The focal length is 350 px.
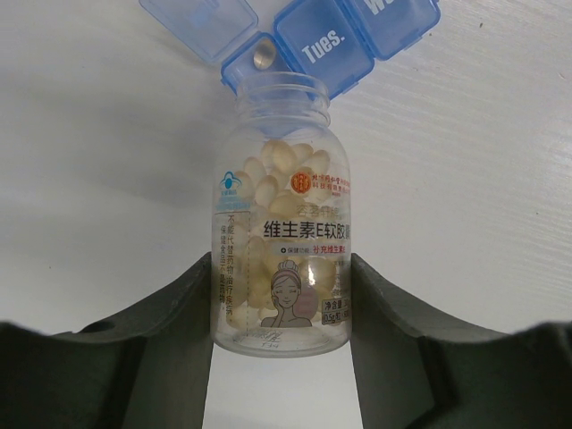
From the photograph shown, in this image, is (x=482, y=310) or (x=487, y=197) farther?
(x=482, y=310)

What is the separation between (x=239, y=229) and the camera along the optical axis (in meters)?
0.111

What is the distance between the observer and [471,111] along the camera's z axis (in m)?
0.168

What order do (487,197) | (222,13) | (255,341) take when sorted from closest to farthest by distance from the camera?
(255,341) → (222,13) → (487,197)

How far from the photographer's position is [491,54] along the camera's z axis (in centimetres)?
15.6

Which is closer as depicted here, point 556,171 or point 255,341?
point 255,341

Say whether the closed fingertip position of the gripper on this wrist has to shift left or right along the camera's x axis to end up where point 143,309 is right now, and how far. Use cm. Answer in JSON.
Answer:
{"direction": "left", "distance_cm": 3.4}

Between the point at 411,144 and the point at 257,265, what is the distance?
0.113 m

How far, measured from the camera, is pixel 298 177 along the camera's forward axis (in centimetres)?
11.0

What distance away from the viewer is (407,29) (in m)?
0.134

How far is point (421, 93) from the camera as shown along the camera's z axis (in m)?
0.165

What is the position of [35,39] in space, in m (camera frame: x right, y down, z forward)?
(-0.120, -0.084, 0.163)

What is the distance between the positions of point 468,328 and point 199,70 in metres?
0.154

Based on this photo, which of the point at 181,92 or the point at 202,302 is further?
the point at 181,92

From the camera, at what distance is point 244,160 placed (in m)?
0.114

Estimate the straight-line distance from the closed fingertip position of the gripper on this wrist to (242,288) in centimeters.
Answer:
4.3

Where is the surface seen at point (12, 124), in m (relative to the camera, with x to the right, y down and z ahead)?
(-0.147, -0.049, 0.183)

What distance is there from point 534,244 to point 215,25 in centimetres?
20.4

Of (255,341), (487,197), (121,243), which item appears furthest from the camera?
(121,243)

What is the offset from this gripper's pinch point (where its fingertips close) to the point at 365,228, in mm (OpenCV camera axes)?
(46, -11, 52)

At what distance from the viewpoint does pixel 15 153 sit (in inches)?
7.51

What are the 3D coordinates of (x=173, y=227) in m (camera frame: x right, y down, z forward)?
(-0.069, 0.006, 0.207)

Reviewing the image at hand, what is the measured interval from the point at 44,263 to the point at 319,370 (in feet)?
0.672

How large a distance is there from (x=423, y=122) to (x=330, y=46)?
0.208ft

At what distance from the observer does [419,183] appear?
18.7 centimetres

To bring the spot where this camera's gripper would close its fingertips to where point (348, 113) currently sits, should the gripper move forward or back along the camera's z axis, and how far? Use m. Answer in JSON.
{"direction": "forward", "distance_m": 0.022}

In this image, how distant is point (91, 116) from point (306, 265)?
14.5 centimetres
